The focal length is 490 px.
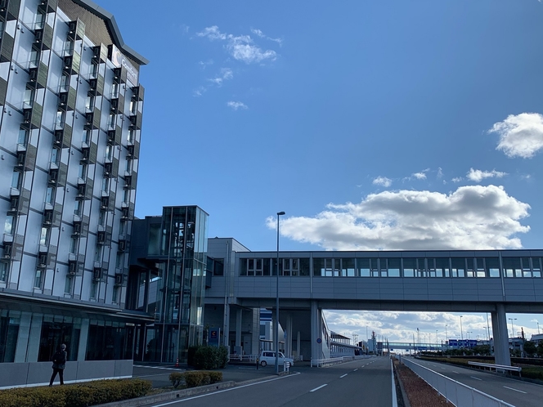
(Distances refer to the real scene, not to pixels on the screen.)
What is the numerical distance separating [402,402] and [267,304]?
3451 centimetres

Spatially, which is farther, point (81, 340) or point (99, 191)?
point (99, 191)

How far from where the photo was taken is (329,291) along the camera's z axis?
49.9 meters

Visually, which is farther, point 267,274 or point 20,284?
point 267,274

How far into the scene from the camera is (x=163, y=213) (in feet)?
155

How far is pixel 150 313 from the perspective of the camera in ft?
154

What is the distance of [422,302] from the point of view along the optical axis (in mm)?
49943

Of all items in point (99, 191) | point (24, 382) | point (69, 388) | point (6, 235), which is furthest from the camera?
point (99, 191)

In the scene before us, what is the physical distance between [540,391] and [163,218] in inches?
1289

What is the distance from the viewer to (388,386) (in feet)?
89.2

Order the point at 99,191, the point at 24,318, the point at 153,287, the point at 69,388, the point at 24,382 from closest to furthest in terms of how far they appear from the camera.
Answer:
the point at 69,388 → the point at 24,382 → the point at 24,318 → the point at 99,191 → the point at 153,287

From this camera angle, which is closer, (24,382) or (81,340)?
(24,382)

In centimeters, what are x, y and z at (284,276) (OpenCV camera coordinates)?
(127, 762, 5142)

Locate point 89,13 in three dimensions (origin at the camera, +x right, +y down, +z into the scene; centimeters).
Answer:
(-1737, -1815, 4592)

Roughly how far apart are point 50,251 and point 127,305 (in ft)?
42.8

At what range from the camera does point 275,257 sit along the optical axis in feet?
171

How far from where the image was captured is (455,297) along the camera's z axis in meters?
47.8

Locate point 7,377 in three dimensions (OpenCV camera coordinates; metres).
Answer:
(-8.78, 5.79, 15.84)

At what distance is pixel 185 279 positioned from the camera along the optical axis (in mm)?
44480

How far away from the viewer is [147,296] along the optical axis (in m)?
46.3

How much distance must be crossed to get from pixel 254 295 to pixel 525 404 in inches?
1323

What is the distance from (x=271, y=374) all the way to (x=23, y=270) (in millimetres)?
19595

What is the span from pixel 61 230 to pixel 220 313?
2667 cm
